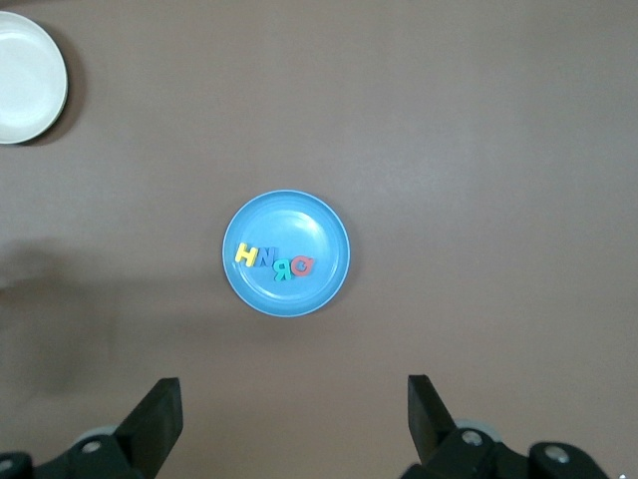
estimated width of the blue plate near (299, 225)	199 mm.
